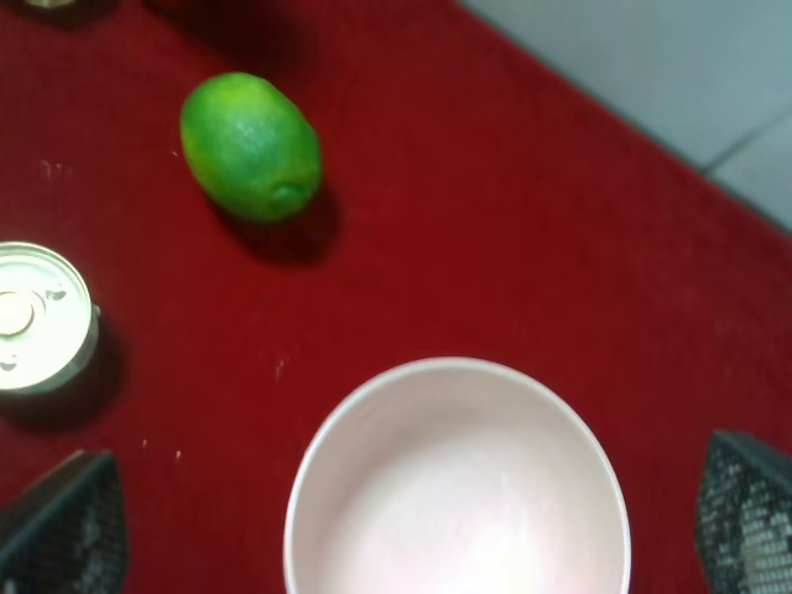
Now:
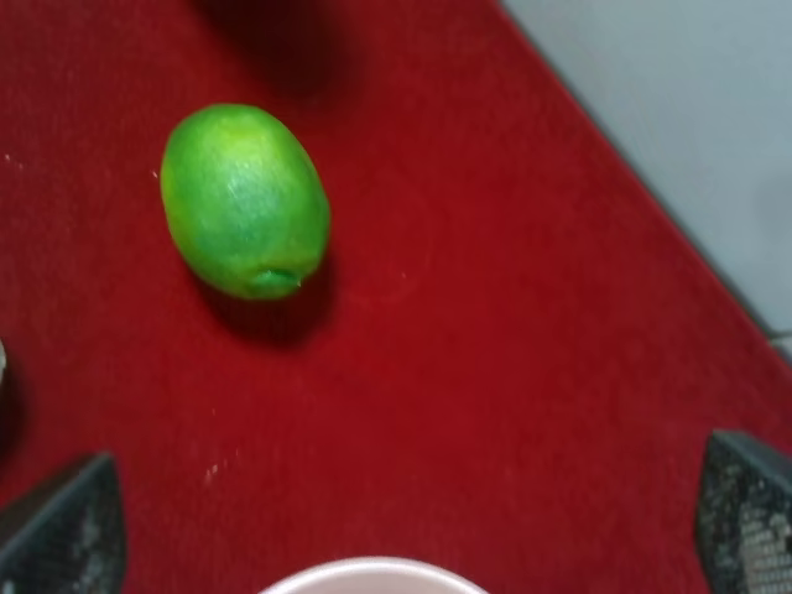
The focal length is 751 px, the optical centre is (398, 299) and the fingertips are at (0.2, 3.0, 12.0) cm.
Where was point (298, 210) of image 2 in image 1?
[294, 134]
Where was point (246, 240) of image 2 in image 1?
[261, 163]
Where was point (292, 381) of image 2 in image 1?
[322, 287]
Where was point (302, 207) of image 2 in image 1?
[296, 131]
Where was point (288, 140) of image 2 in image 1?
[272, 87]
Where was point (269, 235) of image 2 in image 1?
[277, 156]
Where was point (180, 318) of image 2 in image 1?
[220, 255]
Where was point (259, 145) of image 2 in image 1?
[251, 92]
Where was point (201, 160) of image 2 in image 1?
[211, 114]
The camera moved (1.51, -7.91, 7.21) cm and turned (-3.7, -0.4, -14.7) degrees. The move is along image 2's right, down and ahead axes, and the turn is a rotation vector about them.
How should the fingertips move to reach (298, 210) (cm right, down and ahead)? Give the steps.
Same point in image 1: (294, 134)
Lens distortion: small
Corrected for the turn = (294, 134) rotated by (3.7, 0.4, 14.7) degrees = (350, 62)
Parallax in y = 62 - 210 = -148 px
Pixels from centre = 62 - 299 = -237 px
Depth = (focal length × move down - pixels from centre × move ahead) / parallax = (751 × (-7.91) - (-237) × 7.21) / (-148) = (-5940.41 - (-1708.77)) / (-148) = -4231.64 / (-148) = 28.6 cm
Right of the camera = (x - centre x) × depth / focal length = (298 - 398) × 28.6 / 751 = -3.8 cm
Down from the camera = (y - centre y) × depth / focal length = (210 - 299) × 28.6 / 751 = -3.4 cm
Offset = (right, down, depth) - fingertips = (-3.8, -3.4, 28.6) - (0.2, 3.0, 12.0) = (-4.0, -6.4, 16.6) cm
Between the fingers? no
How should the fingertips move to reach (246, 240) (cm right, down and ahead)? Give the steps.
Same point in image 1: (261, 163)
Lens distortion: small
Corrected for the turn = (261, 163) rotated by (3.7, 0.4, 14.7) degrees = (310, 83)
Parallax in y = 83 - 240 = -157 px
Pixels from centre = 83 - 299 = -216 px
Depth = (focal length × move down - pixels from centre × move ahead) / parallax = (751 × (-7.91) - (-216) × 7.21) / (-157) = (-5940.41 - (-1557.36)) / (-157) = -4383.05 / (-157) = 27.9 cm
Right of the camera = (x - centre x) × depth / focal length = (246 - 398) × 27.9 / 751 = -5.6 cm
Down from the camera = (y - centre y) × depth / focal length = (240 - 299) × 27.9 / 751 = -2.2 cm
Offset = (right, down, depth) - fingertips = (-5.6, -2.2, 27.9) - (0.2, 3.0, 12.0) = (-5.8, -5.2, 15.9) cm
Between the fingers? no
